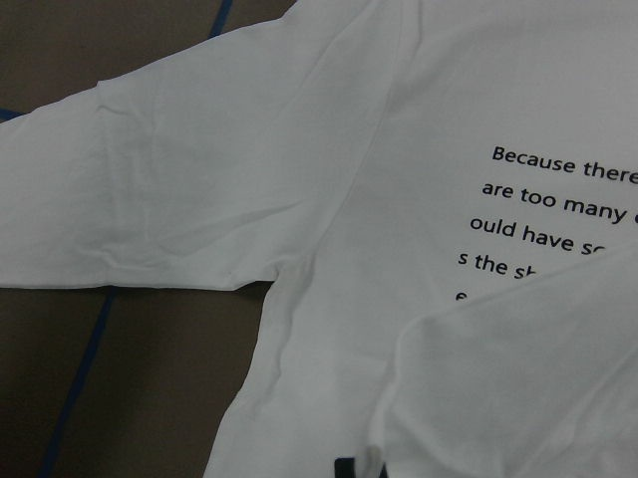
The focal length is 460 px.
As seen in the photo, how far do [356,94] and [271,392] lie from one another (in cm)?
20.6

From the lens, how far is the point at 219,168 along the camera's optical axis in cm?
34.1

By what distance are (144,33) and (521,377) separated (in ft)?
1.30

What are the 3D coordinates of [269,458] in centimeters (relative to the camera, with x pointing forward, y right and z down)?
(27.1, -3.0, 13.0)

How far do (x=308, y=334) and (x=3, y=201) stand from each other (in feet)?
0.99

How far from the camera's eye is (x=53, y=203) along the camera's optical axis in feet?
1.25

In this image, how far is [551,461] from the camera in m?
0.23

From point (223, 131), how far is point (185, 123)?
36 mm

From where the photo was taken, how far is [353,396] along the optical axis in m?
0.27

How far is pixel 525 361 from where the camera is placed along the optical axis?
24.3cm

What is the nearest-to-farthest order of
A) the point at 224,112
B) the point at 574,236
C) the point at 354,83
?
the point at 574,236 → the point at 354,83 → the point at 224,112

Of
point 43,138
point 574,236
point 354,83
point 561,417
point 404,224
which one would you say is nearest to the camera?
point 561,417

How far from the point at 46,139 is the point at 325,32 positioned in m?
0.26

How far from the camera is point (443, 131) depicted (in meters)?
0.29

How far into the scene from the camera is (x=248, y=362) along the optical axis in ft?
0.97

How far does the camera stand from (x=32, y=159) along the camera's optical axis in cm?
40.1

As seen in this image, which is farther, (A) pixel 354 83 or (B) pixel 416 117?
(A) pixel 354 83

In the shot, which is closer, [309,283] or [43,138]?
[309,283]

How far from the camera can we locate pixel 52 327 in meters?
0.35

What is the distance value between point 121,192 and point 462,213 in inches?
10.15

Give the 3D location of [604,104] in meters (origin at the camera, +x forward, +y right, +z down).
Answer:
(0.268, 0.166, -0.078)

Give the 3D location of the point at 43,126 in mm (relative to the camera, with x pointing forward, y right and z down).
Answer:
(408, -246, -98)

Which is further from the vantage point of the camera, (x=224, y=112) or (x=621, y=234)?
(x=224, y=112)
